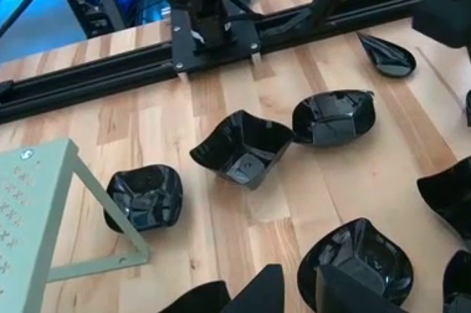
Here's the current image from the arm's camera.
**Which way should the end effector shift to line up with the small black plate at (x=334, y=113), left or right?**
Right.

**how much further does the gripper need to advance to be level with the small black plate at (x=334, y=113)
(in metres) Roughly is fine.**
0.36 metres.

